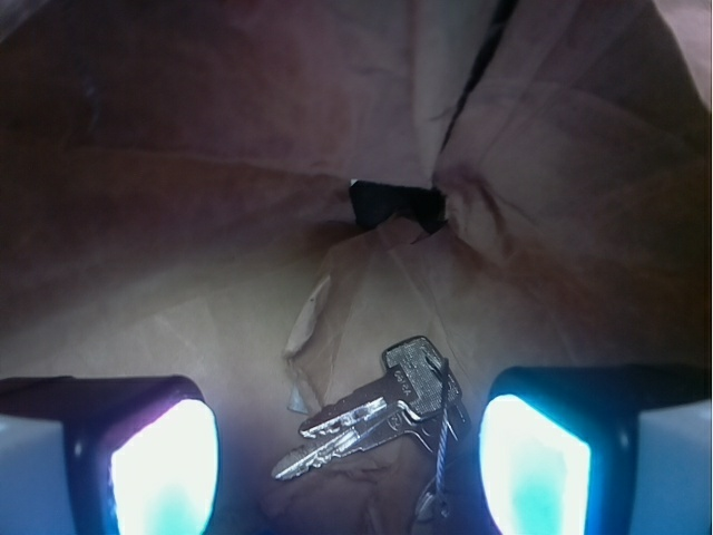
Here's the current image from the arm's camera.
Input: how far away is the surface at 147,299 from the camera in this shot
Output: Roughly 11.4 centimetres
Input: Less than 5.6 centimetres from the camera: is that where the surface at 144,288 is? Reply YES or NO.
Output: NO
Input: Camera distance of the surface at 183,166?
Output: Roughly 10.7 centimetres
